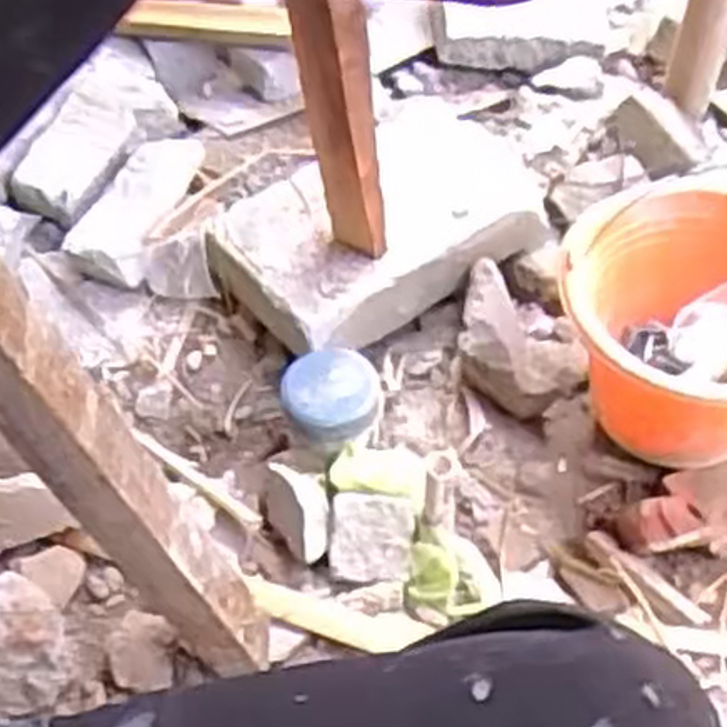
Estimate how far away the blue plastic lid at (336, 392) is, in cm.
107.5
